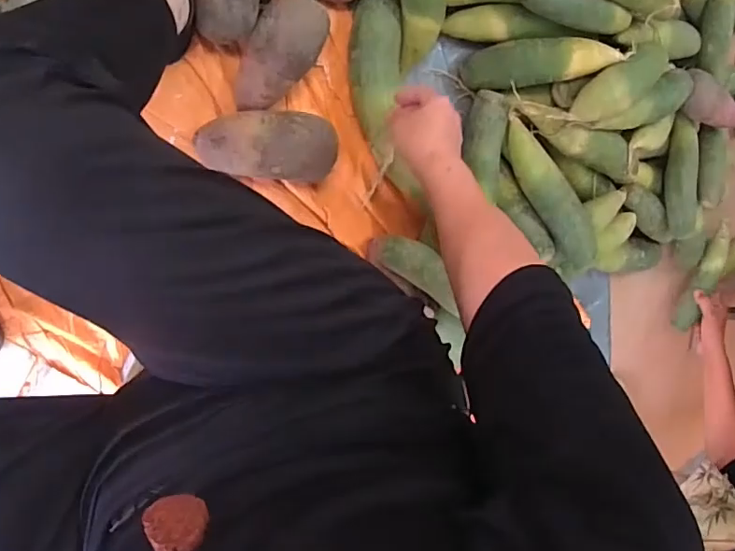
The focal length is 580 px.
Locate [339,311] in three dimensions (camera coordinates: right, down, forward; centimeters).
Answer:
(-1.8, 2.3, 36.5)

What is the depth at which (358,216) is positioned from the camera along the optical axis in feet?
2.388

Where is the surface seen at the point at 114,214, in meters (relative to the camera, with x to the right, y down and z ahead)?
(-0.130, -0.031, 0.273)

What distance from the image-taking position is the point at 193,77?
2.019ft

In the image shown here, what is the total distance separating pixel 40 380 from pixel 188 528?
20.75 inches

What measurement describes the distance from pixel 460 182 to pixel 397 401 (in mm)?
193

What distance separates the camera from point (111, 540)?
0.317 m

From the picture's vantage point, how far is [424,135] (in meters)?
0.523

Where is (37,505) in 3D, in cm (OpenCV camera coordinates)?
(-22.6, 17.5, 34.1)

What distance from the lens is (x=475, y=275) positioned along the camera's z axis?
416 millimetres

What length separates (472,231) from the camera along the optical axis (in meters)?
0.429

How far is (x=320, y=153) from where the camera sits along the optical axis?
2.060 ft

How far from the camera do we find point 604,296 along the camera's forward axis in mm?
944

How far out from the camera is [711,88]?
2.421 feet
